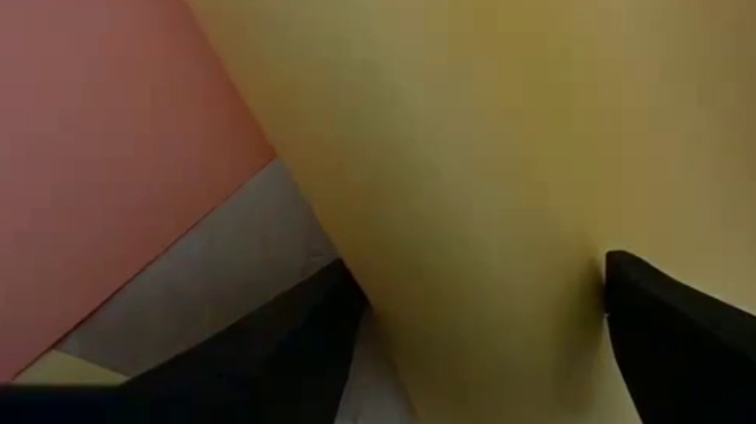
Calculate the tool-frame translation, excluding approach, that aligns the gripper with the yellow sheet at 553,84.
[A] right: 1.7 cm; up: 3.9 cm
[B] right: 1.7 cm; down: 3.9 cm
[A]
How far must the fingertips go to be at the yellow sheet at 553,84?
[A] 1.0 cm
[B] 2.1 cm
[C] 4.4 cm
[C]
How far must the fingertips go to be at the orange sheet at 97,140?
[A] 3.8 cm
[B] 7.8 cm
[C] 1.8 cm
[B]
